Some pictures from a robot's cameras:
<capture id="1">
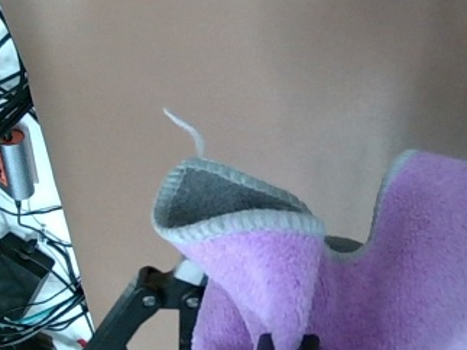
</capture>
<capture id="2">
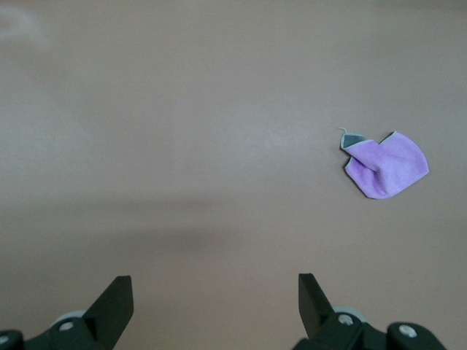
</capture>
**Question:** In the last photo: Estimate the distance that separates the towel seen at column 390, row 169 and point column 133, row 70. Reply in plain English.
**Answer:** My estimate is 58.2 centimetres.

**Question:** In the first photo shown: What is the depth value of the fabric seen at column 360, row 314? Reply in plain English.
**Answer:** It's 16.8 centimetres away.

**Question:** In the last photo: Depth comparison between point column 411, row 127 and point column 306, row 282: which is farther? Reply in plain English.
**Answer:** Point column 411, row 127, by depth.

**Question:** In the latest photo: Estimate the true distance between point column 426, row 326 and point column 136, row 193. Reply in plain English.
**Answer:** 72.1 centimetres or so.

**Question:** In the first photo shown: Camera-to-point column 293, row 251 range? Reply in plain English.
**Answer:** Roughly 16.1 centimetres.

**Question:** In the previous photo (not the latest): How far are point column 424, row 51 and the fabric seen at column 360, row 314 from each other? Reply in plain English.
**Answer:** Close to 28.4 centimetres.

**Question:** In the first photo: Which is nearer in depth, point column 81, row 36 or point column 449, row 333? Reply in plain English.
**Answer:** Closer: point column 449, row 333

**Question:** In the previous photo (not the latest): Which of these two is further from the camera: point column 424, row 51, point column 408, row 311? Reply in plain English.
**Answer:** The farther one is point column 424, row 51.

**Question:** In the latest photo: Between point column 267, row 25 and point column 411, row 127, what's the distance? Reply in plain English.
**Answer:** I get 38.2 centimetres.

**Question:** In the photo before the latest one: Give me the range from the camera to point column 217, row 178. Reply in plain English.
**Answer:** Roughly 18.6 centimetres.

